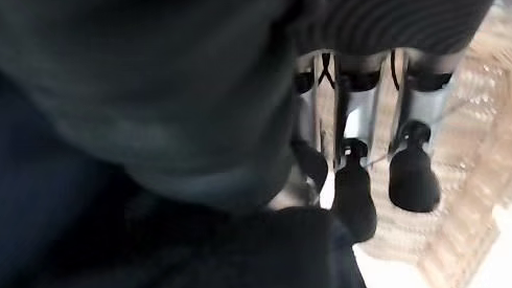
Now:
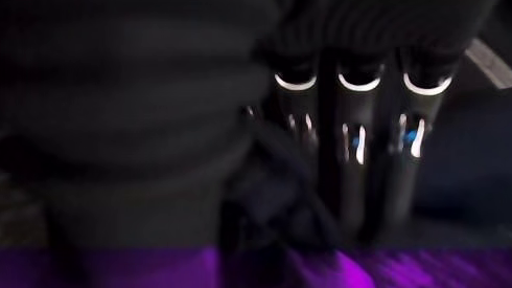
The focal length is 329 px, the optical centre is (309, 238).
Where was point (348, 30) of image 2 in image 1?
on the gripper
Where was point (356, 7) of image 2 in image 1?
on the gripper
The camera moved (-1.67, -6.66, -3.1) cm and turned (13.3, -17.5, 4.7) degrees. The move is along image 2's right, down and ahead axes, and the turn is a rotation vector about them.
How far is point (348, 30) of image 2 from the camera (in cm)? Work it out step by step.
In image 1: it moves with the camera, so can't triangulate
Depth by eye ≈ 5.8 cm
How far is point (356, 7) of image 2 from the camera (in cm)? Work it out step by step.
In image 1: it moves with the camera, so can't triangulate
Depth by eye ≈ 5.4 cm
